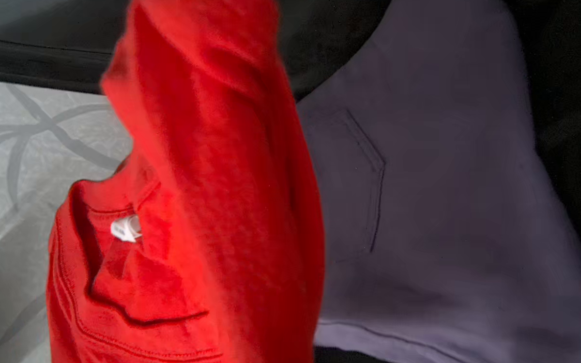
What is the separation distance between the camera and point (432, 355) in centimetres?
21.5

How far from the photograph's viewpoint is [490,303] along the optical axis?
0.191 m

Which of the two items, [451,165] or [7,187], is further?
[7,187]

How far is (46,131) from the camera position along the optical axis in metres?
0.604

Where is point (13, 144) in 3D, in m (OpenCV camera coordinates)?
(-0.505, -0.062, 0.569)

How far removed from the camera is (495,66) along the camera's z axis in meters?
0.186

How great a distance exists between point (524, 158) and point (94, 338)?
242mm

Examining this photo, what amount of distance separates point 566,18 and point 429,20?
0.072 meters

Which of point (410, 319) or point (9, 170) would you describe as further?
point (9, 170)

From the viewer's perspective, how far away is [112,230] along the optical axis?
0.174 m

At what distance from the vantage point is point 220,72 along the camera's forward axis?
0.062m

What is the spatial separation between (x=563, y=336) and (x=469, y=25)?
6.16 inches

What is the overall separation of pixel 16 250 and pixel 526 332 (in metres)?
0.730

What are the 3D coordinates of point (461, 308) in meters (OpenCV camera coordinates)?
(0.106, 0.075, 0.206)

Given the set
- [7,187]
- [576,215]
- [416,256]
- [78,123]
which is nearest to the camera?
[576,215]

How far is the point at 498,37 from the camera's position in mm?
185

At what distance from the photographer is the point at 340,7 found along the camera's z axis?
0.244 meters

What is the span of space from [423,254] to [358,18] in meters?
0.168

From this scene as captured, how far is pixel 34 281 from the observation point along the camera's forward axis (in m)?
0.570

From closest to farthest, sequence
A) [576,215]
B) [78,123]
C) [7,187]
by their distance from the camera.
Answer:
[576,215], [7,187], [78,123]

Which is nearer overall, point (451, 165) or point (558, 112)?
point (558, 112)

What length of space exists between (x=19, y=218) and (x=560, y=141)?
74.5cm

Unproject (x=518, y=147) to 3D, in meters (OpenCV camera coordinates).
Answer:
(0.112, -0.015, 0.169)
